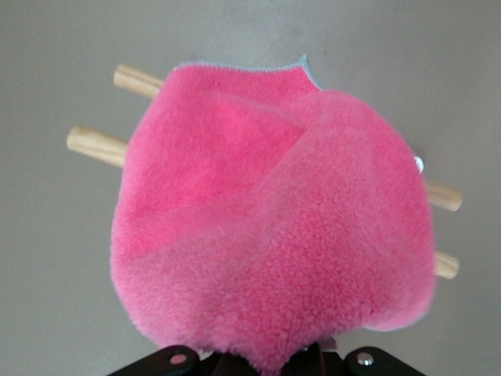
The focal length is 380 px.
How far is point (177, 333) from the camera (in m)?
0.108
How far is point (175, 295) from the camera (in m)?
0.112
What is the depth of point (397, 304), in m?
0.122
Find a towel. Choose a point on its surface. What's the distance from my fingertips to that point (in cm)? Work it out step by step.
Where the fingertips would meet: at (282, 316), depth ≈ 16.4 cm
Towel: at (273, 218), depth ≈ 12.5 cm
Ahead = object depth - fingertip depth = 12.5 - 16.4 = -3.9 cm
Right of the fingertips ≈ -0.1 cm
Down from the fingertips ≈ -4.7 cm
Straight-line distance = √(ahead² + right² + down²) = √((-3.9)² + (-0.1)² + (-4.7)²) = 6.1 cm
